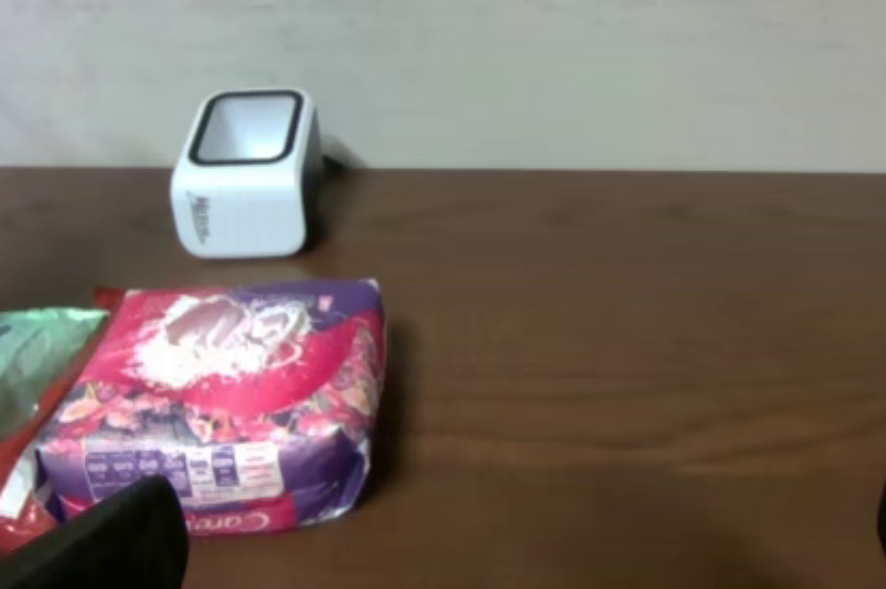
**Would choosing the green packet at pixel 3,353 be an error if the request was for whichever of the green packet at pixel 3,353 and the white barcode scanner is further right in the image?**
yes

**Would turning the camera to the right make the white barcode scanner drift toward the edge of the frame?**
yes

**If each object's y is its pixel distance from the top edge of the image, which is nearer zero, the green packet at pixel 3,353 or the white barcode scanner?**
the white barcode scanner

